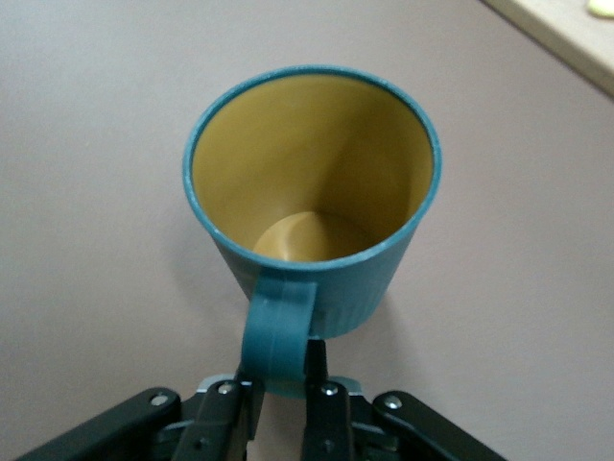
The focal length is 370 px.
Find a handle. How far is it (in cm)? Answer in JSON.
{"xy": [275, 335], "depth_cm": 10.3}
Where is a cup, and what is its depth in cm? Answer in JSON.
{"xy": [312, 163], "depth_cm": 17.0}
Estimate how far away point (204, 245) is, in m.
0.211
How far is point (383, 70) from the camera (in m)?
0.281
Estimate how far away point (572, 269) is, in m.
0.201
